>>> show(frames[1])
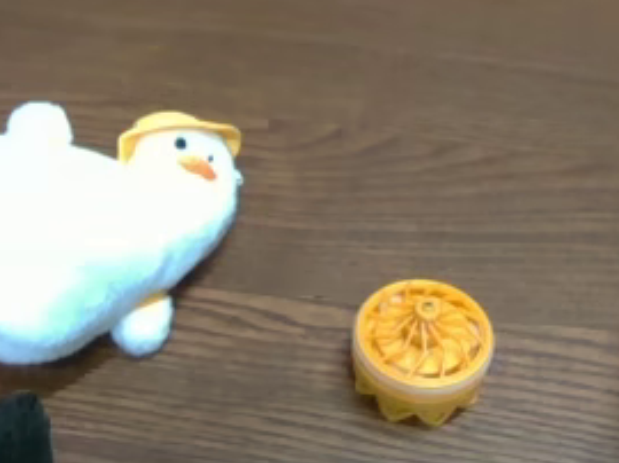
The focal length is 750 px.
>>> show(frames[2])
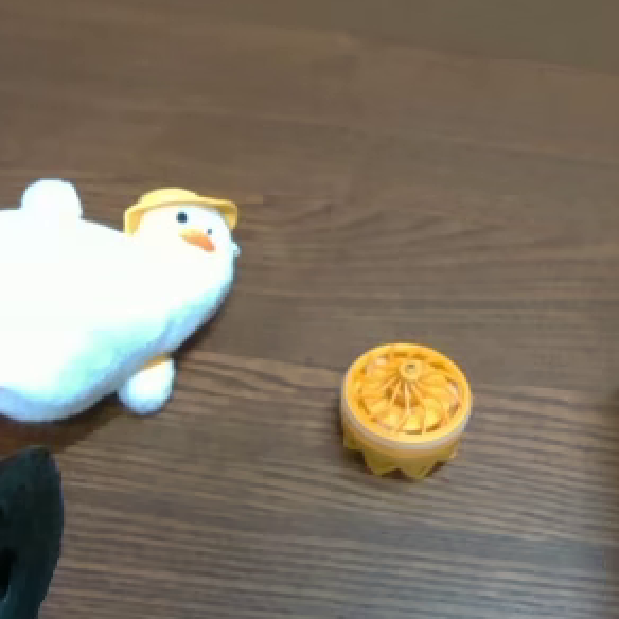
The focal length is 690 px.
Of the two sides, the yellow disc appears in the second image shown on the right.
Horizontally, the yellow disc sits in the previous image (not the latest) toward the right.
